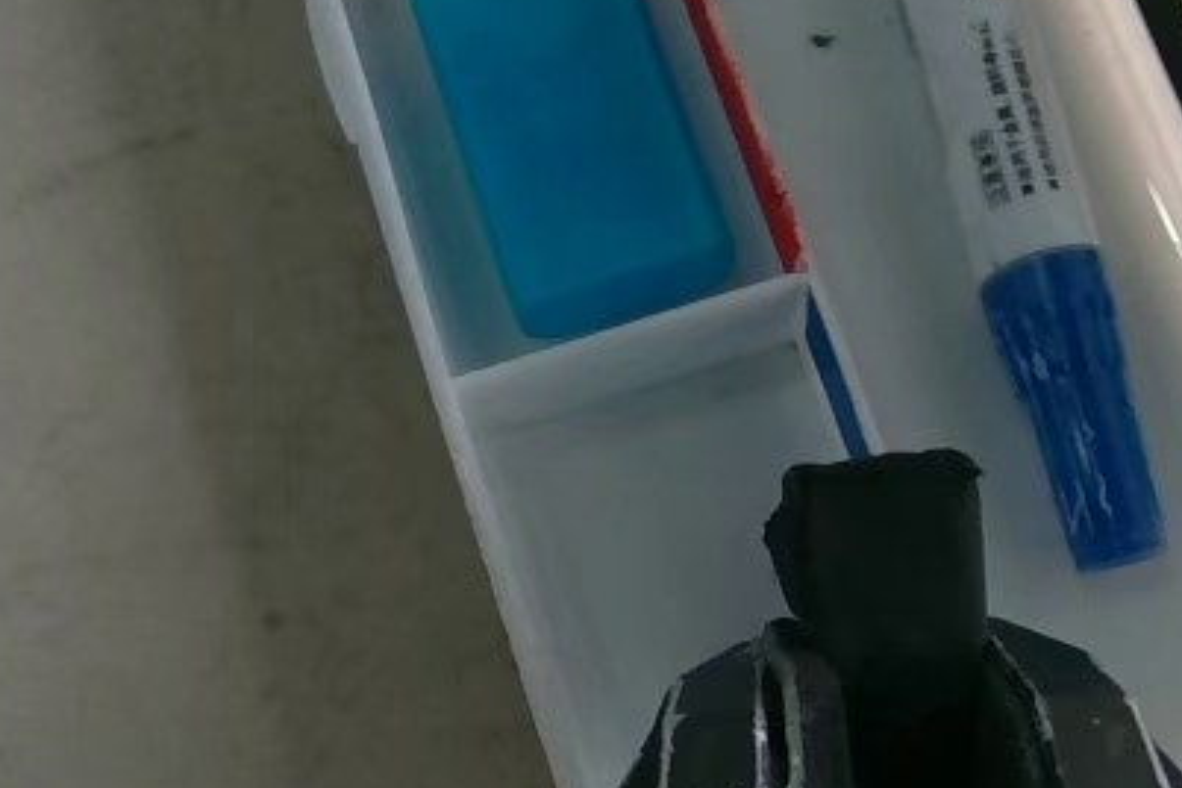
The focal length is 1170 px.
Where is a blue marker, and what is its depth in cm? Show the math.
Location: (1021, 204)
Edge pixels: (960, 211), (1076, 179)
Size in the image = √((1076 − 960)² + (211 − 179)²) = 120 px
Physical size ≈ 1.2 cm
Depth = focal length × physical size ÷ size in the image = 1170 × 1.2 ÷ 120 = 11.7 cm
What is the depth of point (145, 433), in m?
0.124
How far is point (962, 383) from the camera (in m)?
0.129
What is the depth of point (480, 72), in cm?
12.8
